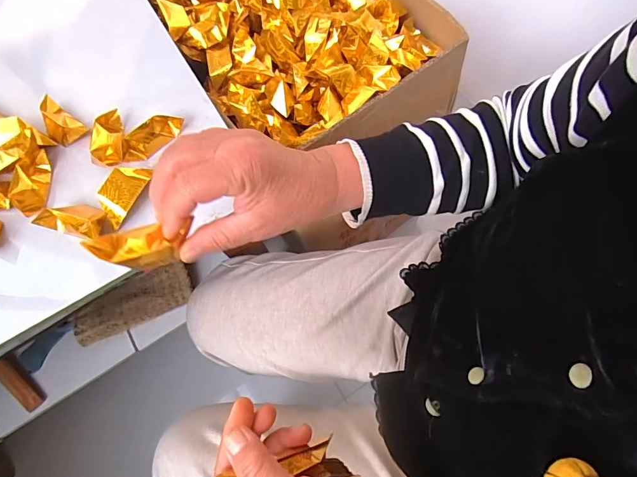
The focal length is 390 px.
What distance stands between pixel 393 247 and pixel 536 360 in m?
0.27

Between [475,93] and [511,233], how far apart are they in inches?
31.30

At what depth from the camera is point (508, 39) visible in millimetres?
780

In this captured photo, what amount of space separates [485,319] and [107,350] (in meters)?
0.54

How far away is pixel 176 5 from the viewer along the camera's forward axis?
0.53m

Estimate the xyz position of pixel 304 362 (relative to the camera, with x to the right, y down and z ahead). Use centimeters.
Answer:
(-1.6, 14.8, 48.3)

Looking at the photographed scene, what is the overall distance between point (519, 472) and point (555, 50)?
0.87m

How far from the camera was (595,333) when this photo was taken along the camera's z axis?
0.644 ft

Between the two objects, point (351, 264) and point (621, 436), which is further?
point (351, 264)

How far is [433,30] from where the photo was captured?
1.749ft

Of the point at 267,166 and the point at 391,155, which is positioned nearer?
the point at 267,166

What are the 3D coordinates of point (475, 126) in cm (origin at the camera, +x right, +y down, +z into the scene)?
(13.7, -9.8, 33.0)

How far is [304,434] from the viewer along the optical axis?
0.949 feet

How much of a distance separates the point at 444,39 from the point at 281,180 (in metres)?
0.41

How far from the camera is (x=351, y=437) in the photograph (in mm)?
426

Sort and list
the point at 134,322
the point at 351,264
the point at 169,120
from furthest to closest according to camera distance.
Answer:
the point at 134,322, the point at 351,264, the point at 169,120

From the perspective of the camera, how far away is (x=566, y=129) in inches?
10.06

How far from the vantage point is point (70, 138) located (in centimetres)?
43.8

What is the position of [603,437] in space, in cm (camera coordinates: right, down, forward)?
(13.7, 9.5, 18.5)

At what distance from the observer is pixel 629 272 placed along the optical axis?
0.18m

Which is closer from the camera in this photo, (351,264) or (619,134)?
(619,134)

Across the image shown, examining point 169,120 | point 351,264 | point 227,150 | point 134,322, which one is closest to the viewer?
point 227,150

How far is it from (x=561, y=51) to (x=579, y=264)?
80.5 centimetres
